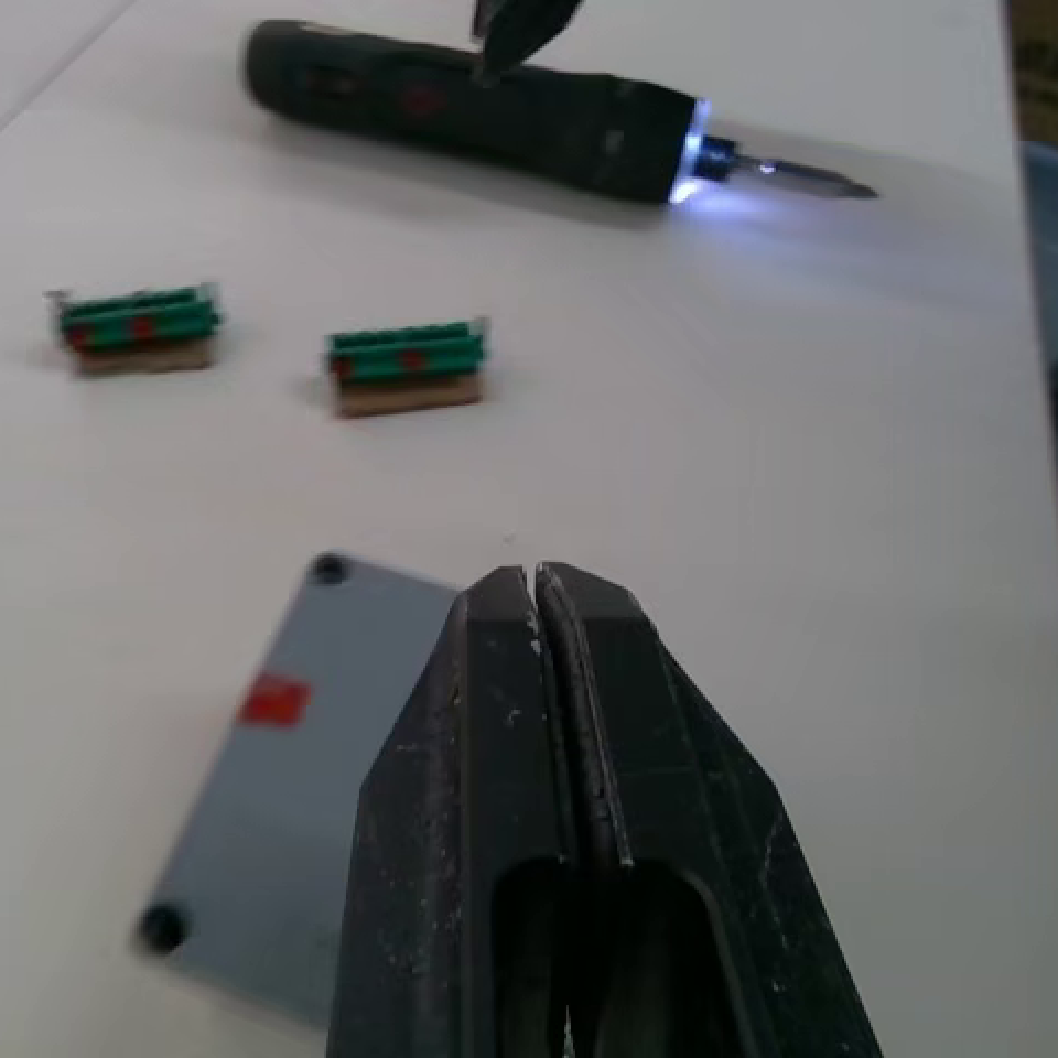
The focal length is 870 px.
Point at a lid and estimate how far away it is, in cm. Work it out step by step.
Location: (289, 759)
Endpoints: (228, 989), (355, 560)
Size in the image = √((355 - 228)² + (989 - 560)²) = 447 px
Real size ≈ 7.6 cm
Depth = focal length · real size / size in the image = 870 · 7.6 / 447 = 14.8 cm
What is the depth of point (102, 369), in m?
0.270
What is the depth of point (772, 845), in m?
0.062
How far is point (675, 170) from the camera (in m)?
0.298
